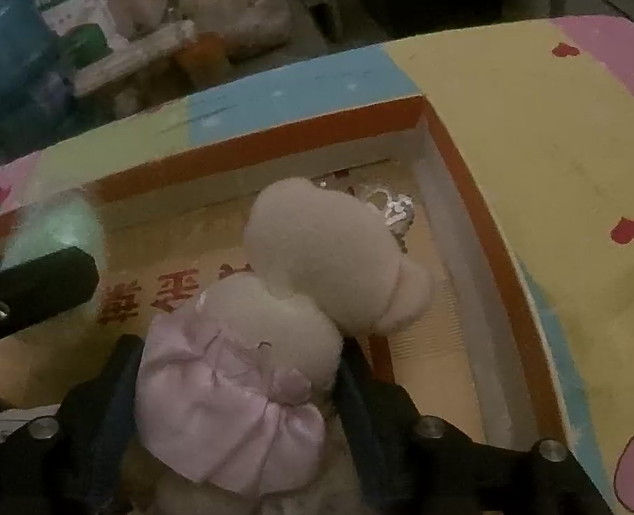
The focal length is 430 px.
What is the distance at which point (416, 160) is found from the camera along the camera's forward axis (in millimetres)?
172

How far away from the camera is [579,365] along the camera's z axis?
0.395 ft

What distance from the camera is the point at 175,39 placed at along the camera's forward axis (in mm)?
712

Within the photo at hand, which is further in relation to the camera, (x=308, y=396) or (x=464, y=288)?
(x=464, y=288)

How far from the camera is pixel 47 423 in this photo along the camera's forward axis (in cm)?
6.8

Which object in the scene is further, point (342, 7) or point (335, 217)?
point (342, 7)

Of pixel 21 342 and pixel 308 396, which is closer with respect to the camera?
pixel 308 396

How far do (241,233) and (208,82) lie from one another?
69.5cm

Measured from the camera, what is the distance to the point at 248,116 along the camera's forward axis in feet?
0.755

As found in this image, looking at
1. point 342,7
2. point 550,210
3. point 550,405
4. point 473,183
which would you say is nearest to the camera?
point 550,405

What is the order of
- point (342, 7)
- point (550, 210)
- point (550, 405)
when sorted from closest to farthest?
point (550, 405) < point (550, 210) < point (342, 7)

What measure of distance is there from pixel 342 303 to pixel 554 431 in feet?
0.216

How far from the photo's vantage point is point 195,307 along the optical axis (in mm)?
112

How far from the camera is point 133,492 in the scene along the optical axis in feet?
0.317

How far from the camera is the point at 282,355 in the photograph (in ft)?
0.333

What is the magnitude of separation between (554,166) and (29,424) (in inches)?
8.14

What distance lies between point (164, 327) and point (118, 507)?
0.053 meters

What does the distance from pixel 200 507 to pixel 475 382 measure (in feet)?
0.289

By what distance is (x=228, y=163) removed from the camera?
0.170 meters

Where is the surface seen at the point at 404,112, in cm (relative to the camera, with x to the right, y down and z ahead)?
(3.6, -5.6, 16.0)

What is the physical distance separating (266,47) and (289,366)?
33.09 inches

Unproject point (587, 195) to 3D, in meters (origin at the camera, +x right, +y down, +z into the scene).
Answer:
(0.118, -0.024, 0.155)

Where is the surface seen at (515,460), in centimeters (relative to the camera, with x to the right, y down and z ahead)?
(4.3, 4.2, 7.6)
